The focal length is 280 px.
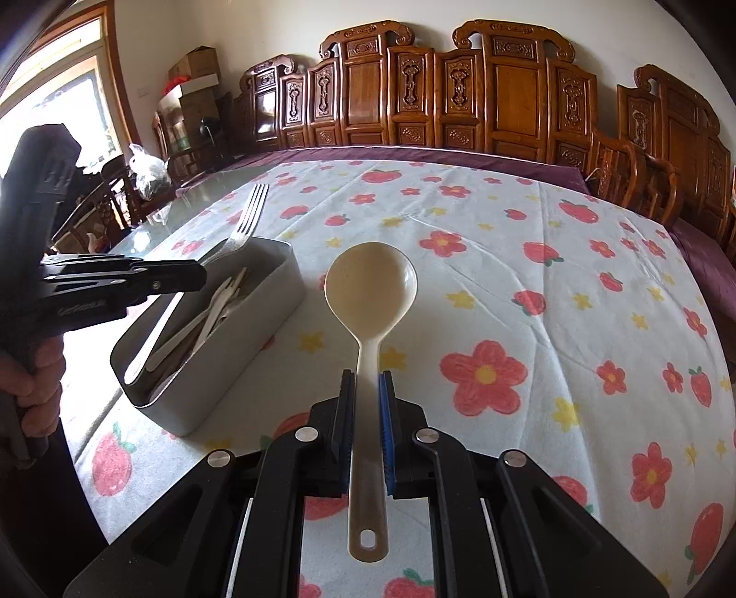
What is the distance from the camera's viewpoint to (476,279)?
27.6 centimetres

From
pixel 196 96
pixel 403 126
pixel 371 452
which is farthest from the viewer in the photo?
pixel 196 96

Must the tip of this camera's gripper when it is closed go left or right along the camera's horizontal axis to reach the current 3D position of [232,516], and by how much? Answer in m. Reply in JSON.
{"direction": "left", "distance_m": 0.036}

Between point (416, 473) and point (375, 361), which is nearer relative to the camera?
point (416, 473)

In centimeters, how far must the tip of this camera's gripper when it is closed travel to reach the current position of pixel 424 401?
8.3

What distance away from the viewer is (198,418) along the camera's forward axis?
0.633 feet

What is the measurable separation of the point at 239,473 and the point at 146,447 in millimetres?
219

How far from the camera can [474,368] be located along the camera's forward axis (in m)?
0.207

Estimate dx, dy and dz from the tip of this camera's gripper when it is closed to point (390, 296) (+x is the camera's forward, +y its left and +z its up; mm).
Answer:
(35, -13, 44)

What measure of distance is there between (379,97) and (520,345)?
133.2 centimetres

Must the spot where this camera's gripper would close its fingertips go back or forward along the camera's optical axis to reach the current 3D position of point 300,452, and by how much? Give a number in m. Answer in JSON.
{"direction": "back", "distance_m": 0.058}

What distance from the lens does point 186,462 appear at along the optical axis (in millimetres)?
173

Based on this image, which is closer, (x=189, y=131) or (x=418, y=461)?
(x=418, y=461)

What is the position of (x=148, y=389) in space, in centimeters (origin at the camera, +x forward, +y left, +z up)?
(22.9, 23.3, -8.5)

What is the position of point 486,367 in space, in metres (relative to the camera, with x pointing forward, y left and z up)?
(0.205, -0.094, -0.045)

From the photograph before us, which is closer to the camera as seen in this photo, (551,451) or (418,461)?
(418,461)

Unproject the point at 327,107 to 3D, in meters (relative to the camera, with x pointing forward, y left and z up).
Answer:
(1.200, 0.203, 1.066)

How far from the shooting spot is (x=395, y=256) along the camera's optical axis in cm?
17.4

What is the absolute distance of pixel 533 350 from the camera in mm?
207

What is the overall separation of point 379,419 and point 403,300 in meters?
0.078

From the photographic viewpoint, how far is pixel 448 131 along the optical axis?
3.300ft

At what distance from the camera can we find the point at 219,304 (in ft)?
0.875

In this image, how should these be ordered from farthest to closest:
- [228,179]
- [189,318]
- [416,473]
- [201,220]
[228,179] > [201,220] > [189,318] > [416,473]

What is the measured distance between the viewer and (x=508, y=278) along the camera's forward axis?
0.893 ft

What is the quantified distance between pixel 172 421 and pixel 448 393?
0.705 feet

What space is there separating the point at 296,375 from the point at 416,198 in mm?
342

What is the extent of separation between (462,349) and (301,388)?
0.438 feet
